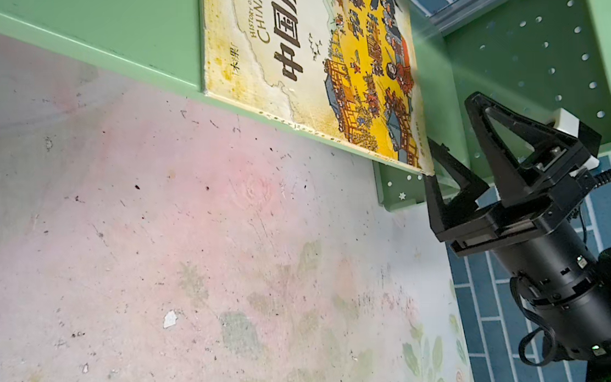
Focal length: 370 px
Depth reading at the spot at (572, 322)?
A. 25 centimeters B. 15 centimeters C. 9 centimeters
A. 25 centimeters
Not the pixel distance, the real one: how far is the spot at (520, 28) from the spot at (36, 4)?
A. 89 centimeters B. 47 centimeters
B. 47 centimeters
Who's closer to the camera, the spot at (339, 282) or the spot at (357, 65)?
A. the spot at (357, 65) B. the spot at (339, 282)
A. the spot at (357, 65)
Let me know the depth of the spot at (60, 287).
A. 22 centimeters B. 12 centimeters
A. 22 centimeters
